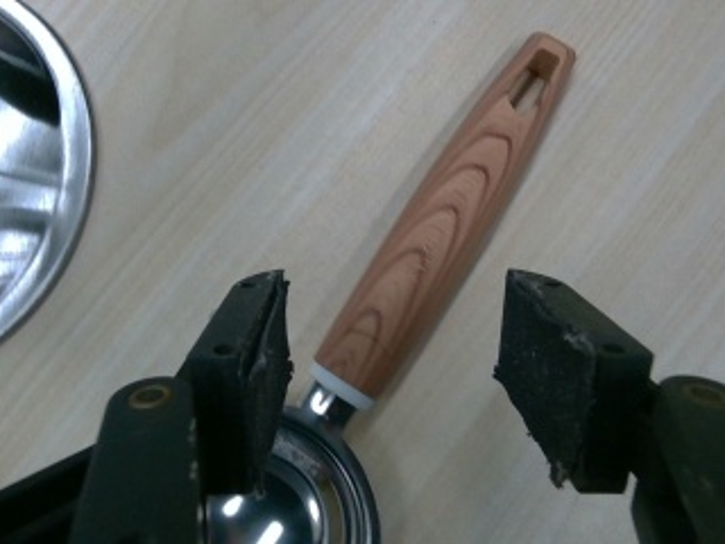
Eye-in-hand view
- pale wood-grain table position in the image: (667, 146)
